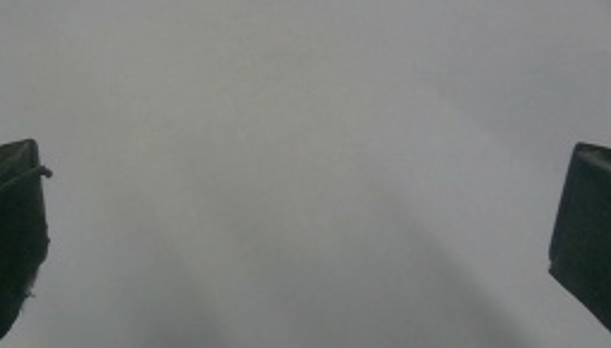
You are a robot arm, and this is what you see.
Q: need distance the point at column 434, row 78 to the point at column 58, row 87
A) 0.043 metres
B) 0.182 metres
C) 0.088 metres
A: B
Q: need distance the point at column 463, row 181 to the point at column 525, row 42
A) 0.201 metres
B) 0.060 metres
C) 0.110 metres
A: C
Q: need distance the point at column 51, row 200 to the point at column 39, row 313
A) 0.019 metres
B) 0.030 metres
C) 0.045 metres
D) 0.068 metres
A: C
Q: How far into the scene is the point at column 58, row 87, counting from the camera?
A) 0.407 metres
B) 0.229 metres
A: B
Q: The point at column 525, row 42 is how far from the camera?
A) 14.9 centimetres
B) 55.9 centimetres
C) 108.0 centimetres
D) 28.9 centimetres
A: D
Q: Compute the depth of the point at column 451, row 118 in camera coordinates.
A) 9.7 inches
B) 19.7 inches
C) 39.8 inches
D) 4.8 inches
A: A
